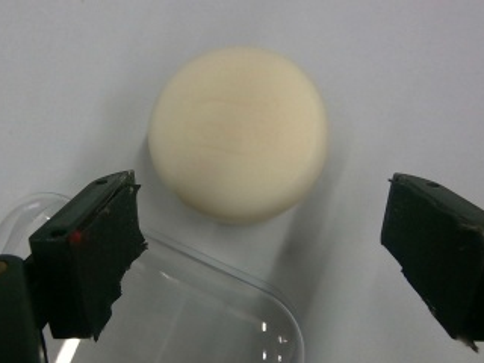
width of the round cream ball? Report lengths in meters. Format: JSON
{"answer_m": 0.064}

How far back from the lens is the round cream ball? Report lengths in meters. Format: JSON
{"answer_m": 0.113}

